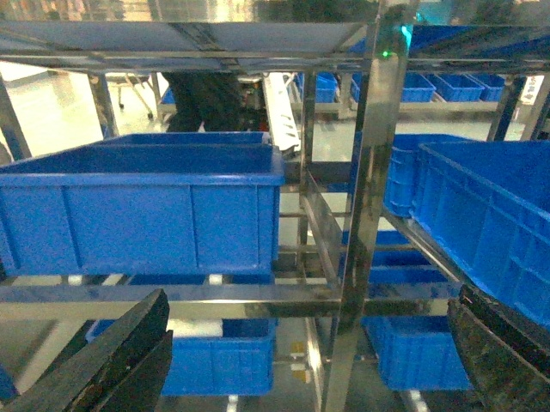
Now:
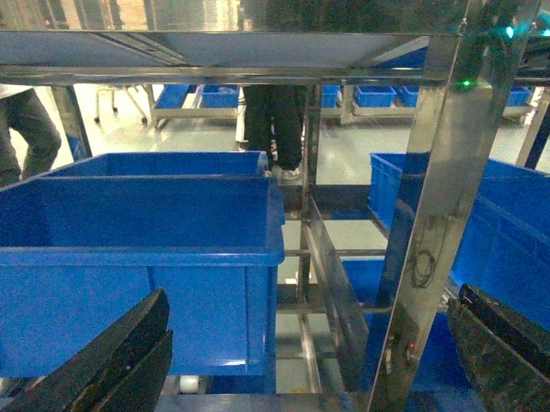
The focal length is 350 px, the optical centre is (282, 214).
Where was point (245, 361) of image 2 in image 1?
[256, 265]
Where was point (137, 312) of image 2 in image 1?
on the gripper
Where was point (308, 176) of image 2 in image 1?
[305, 156]
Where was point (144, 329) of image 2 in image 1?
on the gripper
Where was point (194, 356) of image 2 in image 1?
[219, 261]
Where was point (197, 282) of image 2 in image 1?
[223, 200]
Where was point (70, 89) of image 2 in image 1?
[103, 77]
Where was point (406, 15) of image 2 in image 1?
[348, 12]
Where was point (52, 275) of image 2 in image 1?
[123, 195]
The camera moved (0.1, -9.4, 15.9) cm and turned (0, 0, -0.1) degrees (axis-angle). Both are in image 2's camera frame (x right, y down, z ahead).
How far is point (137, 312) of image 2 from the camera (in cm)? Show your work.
Same point in image 1: it moves with the camera, so can't triangulate
Depth by eye ≈ 8.6 cm
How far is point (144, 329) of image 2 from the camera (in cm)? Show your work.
Same point in image 1: it moves with the camera, so can't triangulate
Depth by eye ≈ 8.4 cm
